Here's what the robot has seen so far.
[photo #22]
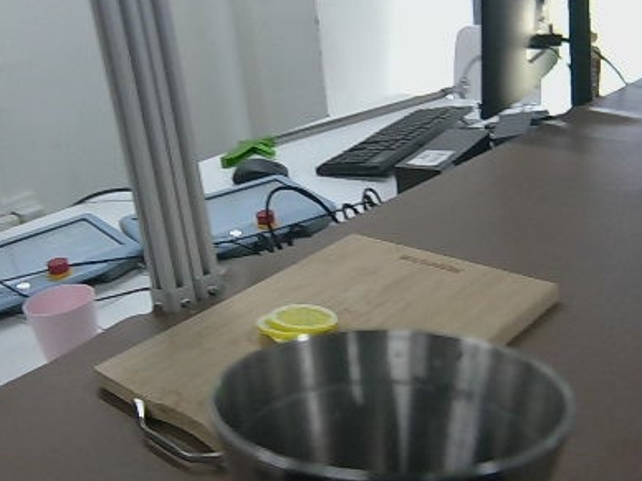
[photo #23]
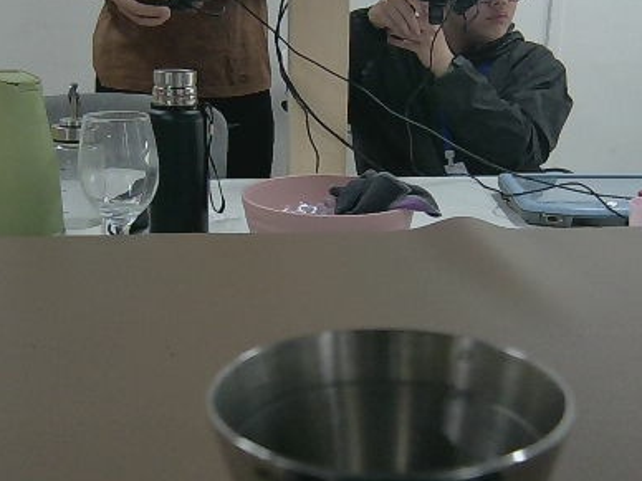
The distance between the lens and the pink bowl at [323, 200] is 92cm.
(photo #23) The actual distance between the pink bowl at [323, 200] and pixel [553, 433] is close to 74cm.
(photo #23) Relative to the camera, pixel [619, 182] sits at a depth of 125cm.
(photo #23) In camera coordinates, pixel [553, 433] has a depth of 19cm.
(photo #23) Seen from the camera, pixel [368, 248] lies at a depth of 64cm.
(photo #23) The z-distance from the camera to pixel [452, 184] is 135cm.
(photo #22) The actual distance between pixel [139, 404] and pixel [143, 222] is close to 19cm.
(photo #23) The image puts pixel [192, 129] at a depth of 85cm.
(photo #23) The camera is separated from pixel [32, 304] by 51cm.
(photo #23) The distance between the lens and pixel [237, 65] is 163cm.
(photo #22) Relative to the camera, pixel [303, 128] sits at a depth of 173cm.
